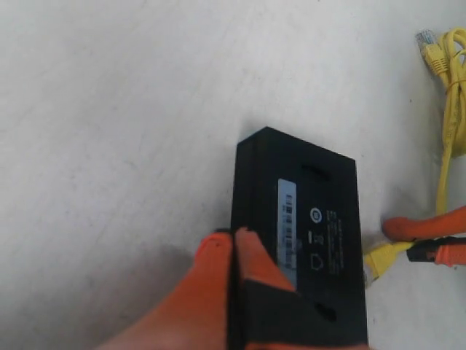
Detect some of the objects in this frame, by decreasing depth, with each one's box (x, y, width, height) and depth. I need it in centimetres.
yellow ethernet cable: [416, 28, 50, 186], 28.0 cm
yellow ethernet cable: [363, 242, 51, 46], 17.2 cm
black rectangular box: [232, 128, 136, 218], 13.4 cm

